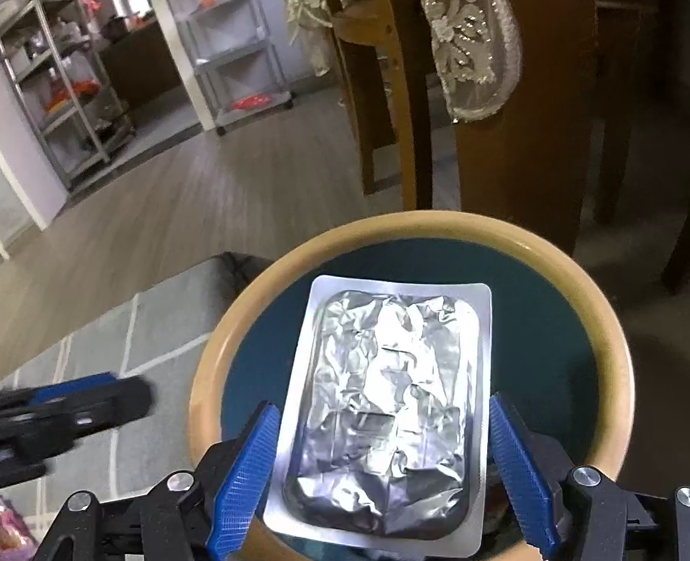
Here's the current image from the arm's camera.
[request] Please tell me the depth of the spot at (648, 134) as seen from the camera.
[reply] 75.8 cm
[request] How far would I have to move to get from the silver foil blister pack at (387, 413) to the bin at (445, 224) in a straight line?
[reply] 19.0 cm
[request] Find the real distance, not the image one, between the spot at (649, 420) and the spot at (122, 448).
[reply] 56.5 cm
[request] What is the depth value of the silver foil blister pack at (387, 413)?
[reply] 10.8 cm
